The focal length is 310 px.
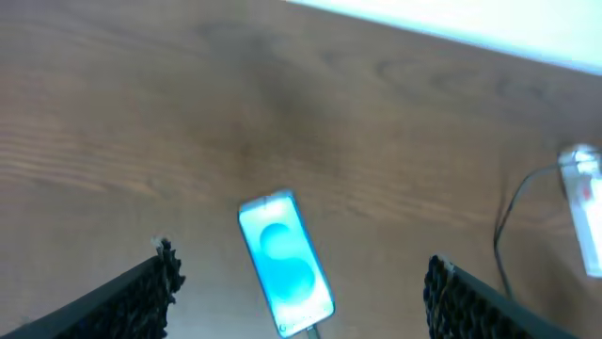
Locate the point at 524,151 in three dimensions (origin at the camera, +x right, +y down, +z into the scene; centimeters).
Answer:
(38.9, -3.2, 53.3)

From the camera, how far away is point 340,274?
397 millimetres

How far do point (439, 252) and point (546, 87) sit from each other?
0.432 m

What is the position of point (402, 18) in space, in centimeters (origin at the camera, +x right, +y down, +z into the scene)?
(17.5, -26.8, 53.9)

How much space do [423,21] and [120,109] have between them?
0.513 meters

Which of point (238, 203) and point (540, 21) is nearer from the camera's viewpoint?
point (238, 203)

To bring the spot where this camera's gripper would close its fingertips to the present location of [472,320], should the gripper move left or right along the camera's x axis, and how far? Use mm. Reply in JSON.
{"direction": "right", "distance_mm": 42}

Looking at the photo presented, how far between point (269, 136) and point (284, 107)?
2.02 inches

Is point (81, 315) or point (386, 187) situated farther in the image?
point (386, 187)

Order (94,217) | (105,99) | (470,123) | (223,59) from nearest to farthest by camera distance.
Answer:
(94,217) → (105,99) → (223,59) → (470,123)

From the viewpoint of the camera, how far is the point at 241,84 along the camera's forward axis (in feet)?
1.465

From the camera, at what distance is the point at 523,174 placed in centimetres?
51.7

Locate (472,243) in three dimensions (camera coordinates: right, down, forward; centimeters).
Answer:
(25.4, 11.1, 45.5)

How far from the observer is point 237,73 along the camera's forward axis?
0.450 m

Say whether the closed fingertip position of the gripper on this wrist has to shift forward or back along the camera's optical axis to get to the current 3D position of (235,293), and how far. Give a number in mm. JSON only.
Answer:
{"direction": "forward", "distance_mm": 268}

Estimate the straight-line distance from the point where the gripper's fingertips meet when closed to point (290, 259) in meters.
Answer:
0.295

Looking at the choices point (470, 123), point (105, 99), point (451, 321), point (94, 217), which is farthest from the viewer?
point (470, 123)

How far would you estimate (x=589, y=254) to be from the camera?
19.20 inches

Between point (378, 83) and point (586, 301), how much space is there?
0.470 meters

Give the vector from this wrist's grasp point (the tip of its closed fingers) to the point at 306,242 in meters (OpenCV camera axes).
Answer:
(0.005, 0.059, 0.294)

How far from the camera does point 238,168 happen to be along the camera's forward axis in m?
0.408

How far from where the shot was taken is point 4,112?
364 mm

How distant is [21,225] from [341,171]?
38.7cm

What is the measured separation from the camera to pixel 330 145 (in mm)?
449

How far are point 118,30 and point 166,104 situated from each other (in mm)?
134

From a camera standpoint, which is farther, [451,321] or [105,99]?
[105,99]

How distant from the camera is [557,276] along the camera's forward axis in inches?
18.58
